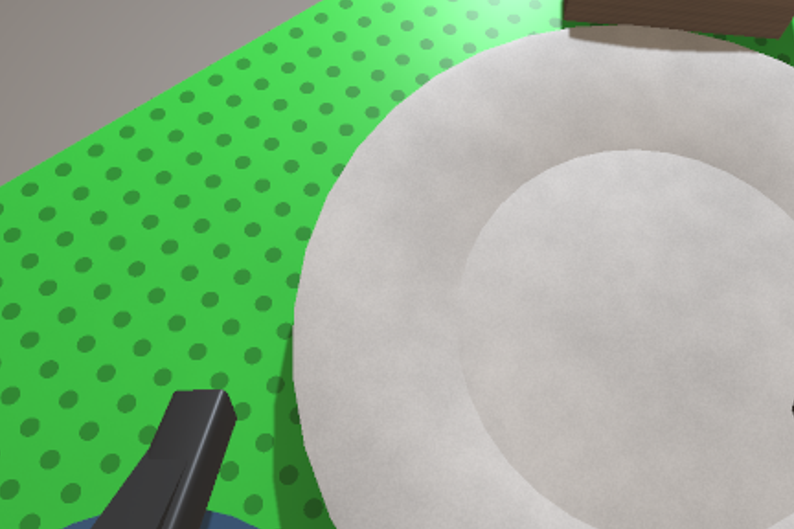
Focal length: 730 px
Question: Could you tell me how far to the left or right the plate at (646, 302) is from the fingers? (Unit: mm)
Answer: right: 47 millimetres

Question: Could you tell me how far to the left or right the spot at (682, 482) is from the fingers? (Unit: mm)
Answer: right: 53 millimetres

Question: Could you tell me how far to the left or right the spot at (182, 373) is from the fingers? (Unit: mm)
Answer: left: 96 millimetres

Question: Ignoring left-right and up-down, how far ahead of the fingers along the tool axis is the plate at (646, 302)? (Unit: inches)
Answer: roughly 3.6 inches

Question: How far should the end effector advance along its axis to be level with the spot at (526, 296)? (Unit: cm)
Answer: roughly 9.1 centimetres

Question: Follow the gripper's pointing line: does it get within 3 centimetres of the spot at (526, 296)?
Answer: no

